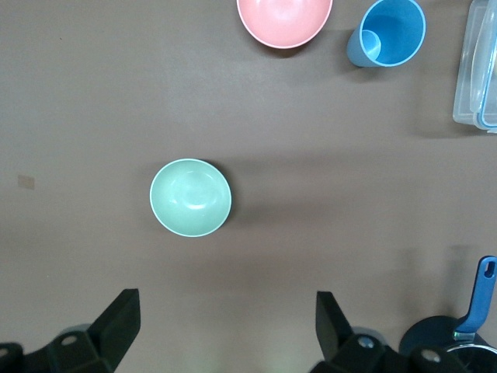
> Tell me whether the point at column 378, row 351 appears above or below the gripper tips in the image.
In the image, the point at column 378, row 351 is below the gripper tips.
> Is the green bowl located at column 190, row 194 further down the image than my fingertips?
No.
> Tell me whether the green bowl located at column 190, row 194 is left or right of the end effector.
Going by the photo, left.
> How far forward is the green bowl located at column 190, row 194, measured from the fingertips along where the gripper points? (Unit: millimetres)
Close to 384 mm.
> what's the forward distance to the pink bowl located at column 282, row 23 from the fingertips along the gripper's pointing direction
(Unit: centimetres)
33.8 cm in the pointing direction.
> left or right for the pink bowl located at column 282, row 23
Hmm, right.
